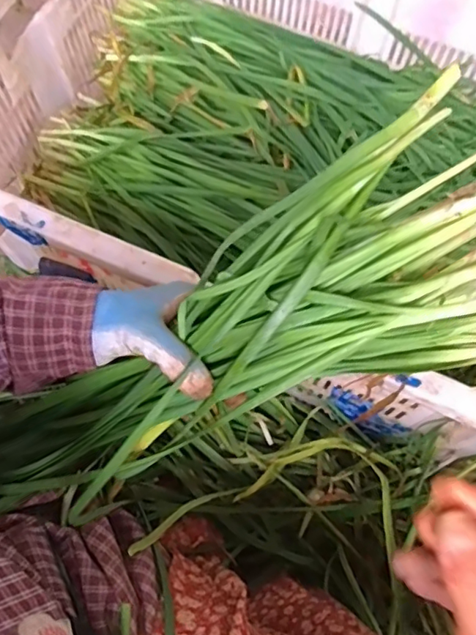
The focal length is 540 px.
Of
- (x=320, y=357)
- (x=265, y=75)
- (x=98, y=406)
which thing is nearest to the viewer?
(x=320, y=357)

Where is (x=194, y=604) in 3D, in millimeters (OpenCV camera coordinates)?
(-33, 215, 370)

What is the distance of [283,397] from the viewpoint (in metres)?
0.629

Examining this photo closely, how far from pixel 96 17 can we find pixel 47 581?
25.91 inches

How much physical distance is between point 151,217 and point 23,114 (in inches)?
7.75

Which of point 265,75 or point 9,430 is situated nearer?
point 9,430

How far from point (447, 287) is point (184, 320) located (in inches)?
6.01

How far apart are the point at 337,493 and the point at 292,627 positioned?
0.156 m

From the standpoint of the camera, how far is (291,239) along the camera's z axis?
306mm

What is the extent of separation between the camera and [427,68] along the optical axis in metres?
0.708

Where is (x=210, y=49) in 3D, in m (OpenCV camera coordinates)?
(-0.034, -0.302, 0.683)

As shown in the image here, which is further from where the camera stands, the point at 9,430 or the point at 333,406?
the point at 333,406

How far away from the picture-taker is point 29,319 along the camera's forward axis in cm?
34.7

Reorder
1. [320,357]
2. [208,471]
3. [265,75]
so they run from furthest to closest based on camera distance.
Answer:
[265,75] → [208,471] → [320,357]

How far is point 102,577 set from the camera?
0.351 meters

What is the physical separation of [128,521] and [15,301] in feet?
0.652

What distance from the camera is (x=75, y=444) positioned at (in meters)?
0.366

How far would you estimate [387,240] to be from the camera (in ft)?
0.996

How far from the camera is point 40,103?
0.670 m

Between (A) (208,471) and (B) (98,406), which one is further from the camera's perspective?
(A) (208,471)

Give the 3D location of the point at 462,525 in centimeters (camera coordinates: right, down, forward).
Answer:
(9.0, 8.4, 20.7)

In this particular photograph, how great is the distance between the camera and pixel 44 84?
670 mm

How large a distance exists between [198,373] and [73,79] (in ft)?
1.714
